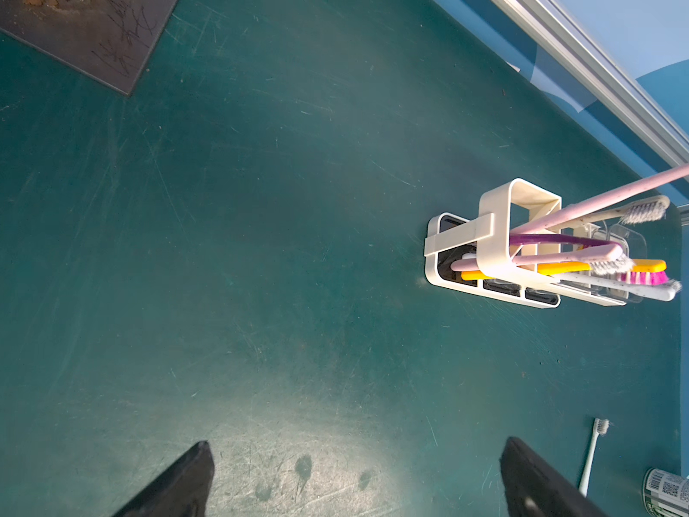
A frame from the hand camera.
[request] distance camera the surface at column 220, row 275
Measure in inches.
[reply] 10.1 inches
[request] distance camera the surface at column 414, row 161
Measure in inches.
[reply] 13.9 inches
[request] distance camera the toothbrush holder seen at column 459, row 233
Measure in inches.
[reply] 11.4 inches
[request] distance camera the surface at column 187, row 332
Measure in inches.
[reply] 9.5 inches
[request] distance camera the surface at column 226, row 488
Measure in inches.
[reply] 9.2 inches
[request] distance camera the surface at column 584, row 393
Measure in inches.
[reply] 16.4 inches
